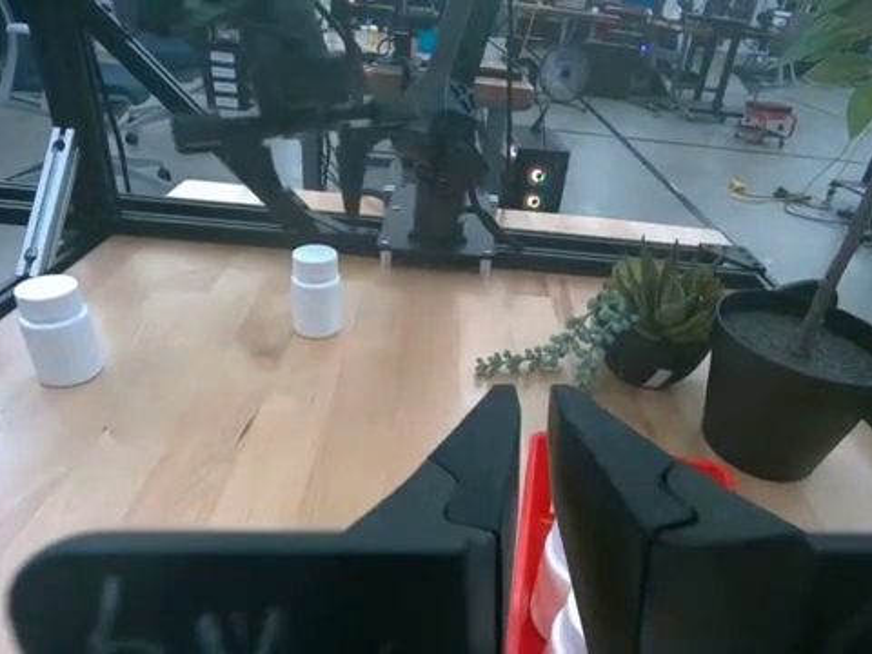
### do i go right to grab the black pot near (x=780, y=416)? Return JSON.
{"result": true}

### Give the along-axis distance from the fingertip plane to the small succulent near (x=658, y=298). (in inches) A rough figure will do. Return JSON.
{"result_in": 13}

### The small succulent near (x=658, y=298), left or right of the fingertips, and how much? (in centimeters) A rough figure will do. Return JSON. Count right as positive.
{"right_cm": 12}

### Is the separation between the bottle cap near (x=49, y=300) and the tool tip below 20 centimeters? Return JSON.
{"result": false}

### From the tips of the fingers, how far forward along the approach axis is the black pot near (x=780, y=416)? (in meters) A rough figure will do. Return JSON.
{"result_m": 0.24}

